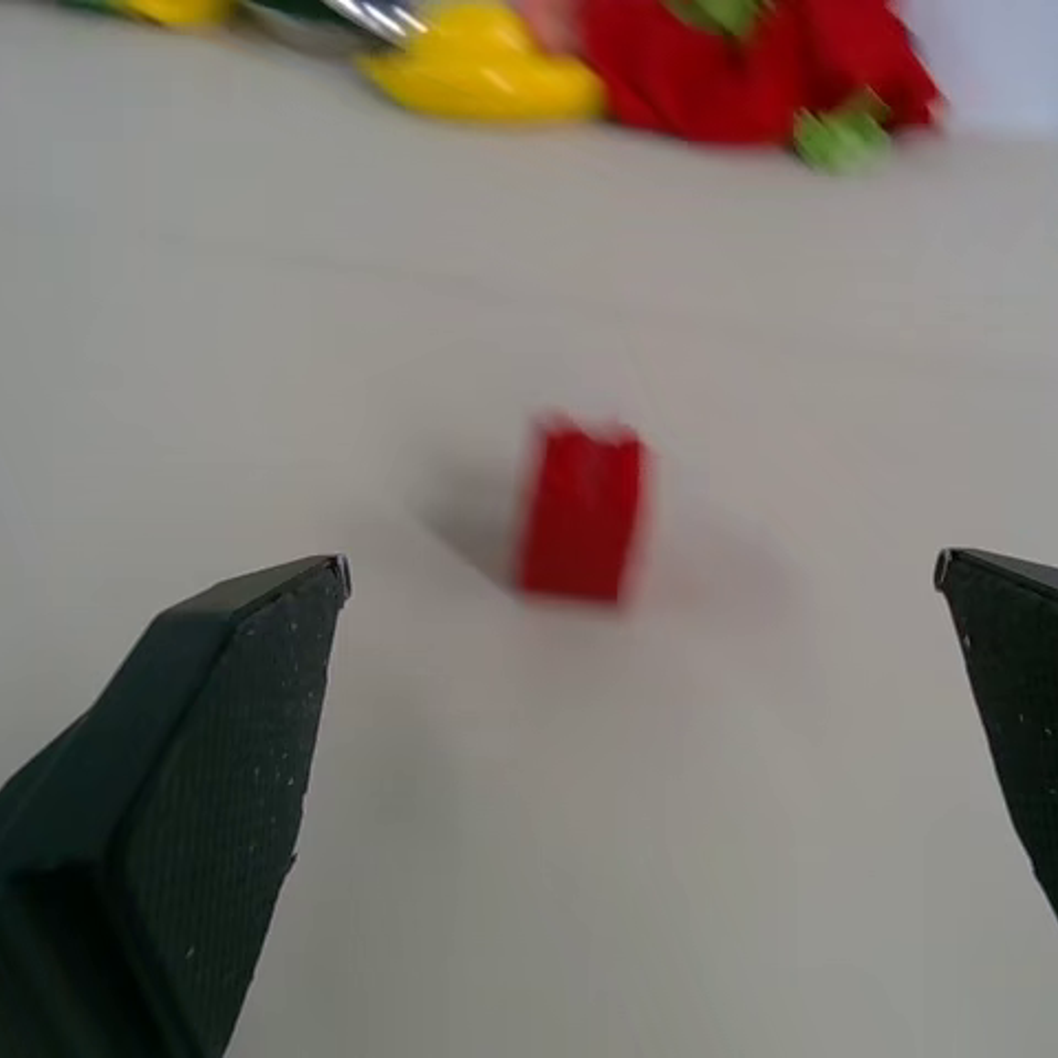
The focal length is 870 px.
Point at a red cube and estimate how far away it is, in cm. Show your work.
Pixel: (583, 512)
Endpoints: (569, 597), (593, 427)
Size in pixels = √((593 − 569)² + (597 − 427)²) = 172 px
Actual size ≈ 4.4 cm
Depth = focal length × actual size / size in pixels = 870 × 4.4 / 172 = 22.3 cm
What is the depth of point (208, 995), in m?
0.067
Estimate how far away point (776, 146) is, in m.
0.584
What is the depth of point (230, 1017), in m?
0.071
